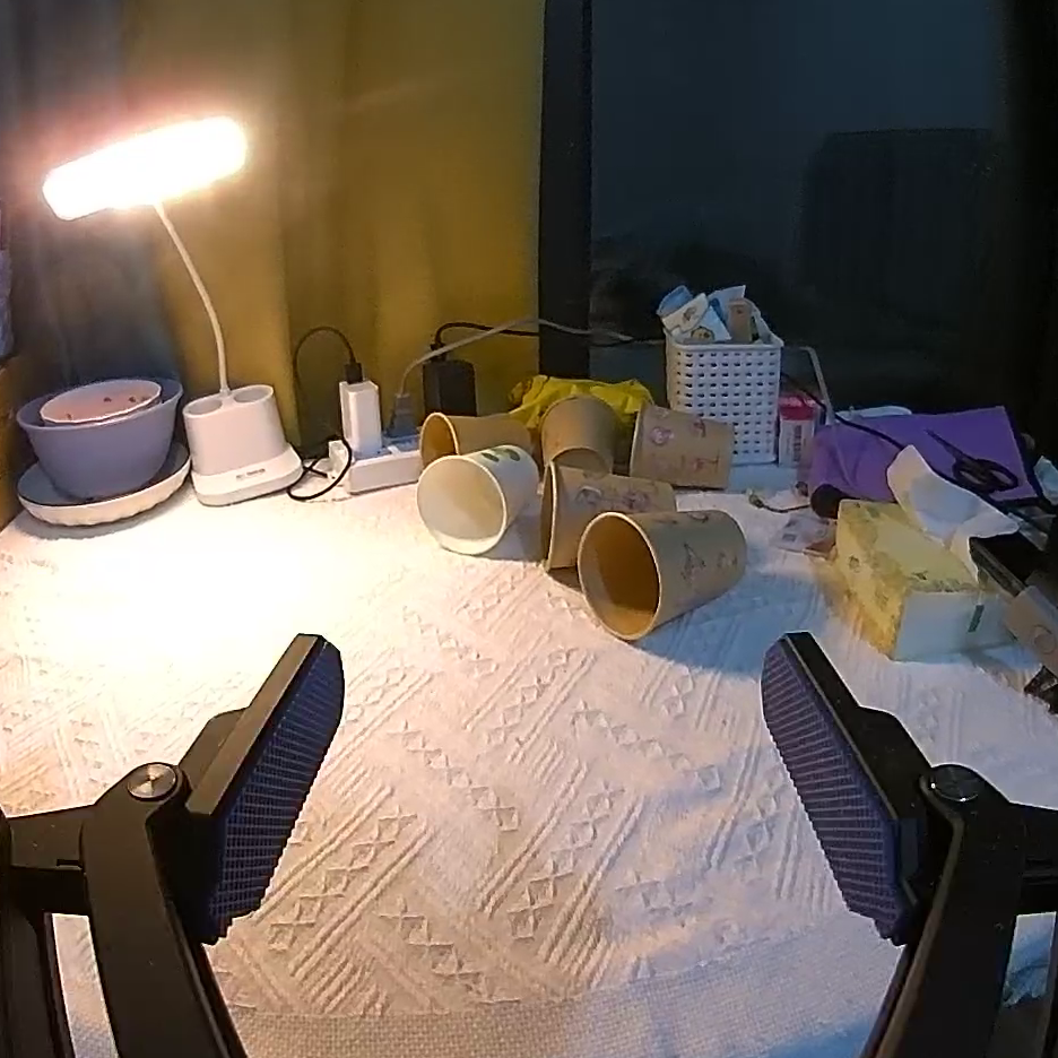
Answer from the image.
> Suppose a light puff of air blows the desk lamp near (244,457) slightly toward the camera's right. Do the desk lamp near (244,457) and the cup near (684,574) end up closer together or further apart?
closer together
> For a person facing the camera, which one is on their right, the cup near (684,574) or the desk lamp near (244,457)?
the desk lamp
